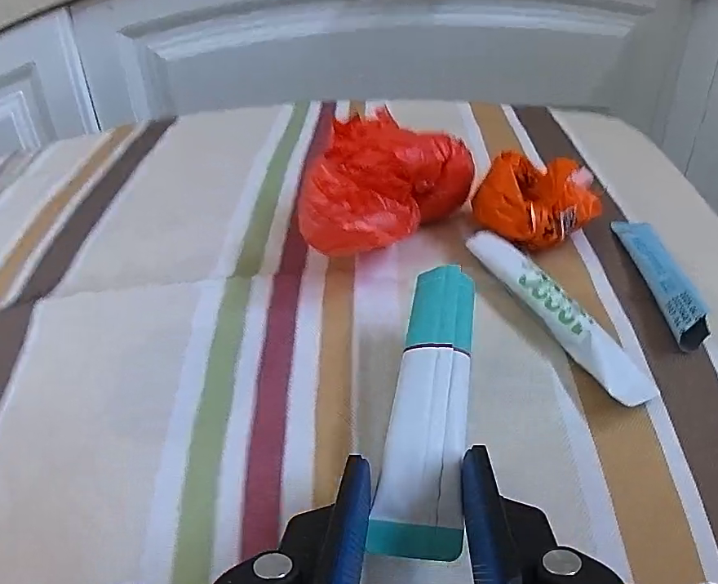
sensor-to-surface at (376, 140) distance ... 20 centimetres.
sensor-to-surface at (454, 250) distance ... 21 centimetres.
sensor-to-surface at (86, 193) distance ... 29 centimetres.
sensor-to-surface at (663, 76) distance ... 60 centimetres.
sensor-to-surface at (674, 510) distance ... 12 centimetres.
